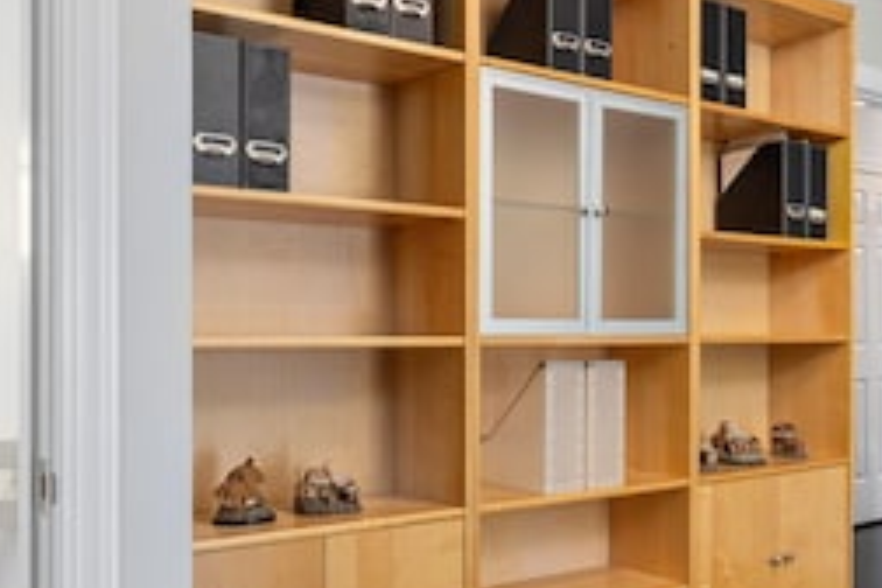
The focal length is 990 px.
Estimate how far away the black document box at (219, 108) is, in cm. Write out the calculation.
Opposite edges: (216, 33), (216, 185)
Physical size ≈ 30.9 cm
Size in the image = 185 - 33 = 152 px
Distance from the camera = focal length · physical size / size in the image = 990 · 30.9 / 152 = 201.3 cm
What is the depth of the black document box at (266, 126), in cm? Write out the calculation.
Opposite edges: (266, 43), (266, 190)
Physical size ≈ 30.5 cm
Size in the image = 190 - 43 = 147 px
Distance from the camera = focal length · physical size / size in the image = 990 · 30.5 / 147 = 205.4 cm
